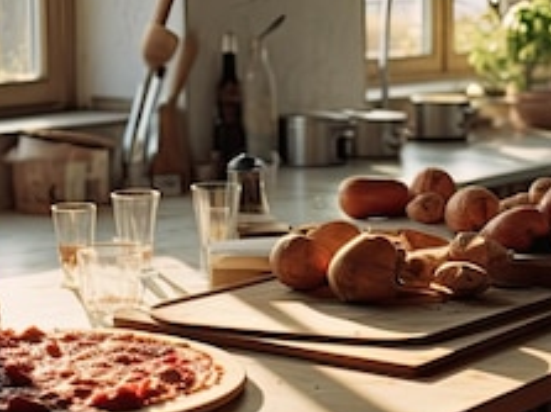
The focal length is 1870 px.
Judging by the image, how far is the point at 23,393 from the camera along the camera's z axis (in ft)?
6.61

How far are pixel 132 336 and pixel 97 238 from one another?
38.7 inches

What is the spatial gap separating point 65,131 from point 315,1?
2.97 feet

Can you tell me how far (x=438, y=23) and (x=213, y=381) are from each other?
3.53 m

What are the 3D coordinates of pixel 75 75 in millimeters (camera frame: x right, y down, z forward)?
(-449, -294, 4229)

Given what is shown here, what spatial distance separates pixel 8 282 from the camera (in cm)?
284

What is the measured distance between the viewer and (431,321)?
232 centimetres

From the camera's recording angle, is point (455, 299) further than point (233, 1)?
No

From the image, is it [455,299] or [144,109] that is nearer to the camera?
[455,299]

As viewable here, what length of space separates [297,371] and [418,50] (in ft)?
11.0

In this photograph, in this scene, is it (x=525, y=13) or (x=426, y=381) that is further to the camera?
(x=525, y=13)

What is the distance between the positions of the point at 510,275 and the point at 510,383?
52 centimetres

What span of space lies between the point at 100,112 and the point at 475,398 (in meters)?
2.27

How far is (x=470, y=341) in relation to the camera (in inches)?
88.5

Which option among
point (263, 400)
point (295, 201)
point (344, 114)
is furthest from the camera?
point (344, 114)

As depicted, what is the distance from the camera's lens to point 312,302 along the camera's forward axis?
247cm

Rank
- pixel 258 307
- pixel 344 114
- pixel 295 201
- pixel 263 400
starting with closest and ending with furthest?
pixel 263 400 < pixel 258 307 < pixel 295 201 < pixel 344 114

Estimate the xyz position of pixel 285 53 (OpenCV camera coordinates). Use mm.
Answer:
(24, -364, 4446)

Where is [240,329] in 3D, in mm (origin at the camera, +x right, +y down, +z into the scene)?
(-43, 153, 2315)

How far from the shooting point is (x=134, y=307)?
2489mm

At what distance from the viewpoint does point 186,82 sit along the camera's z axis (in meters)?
4.10

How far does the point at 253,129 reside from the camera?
4202 mm

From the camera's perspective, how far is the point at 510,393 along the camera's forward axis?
206 centimetres
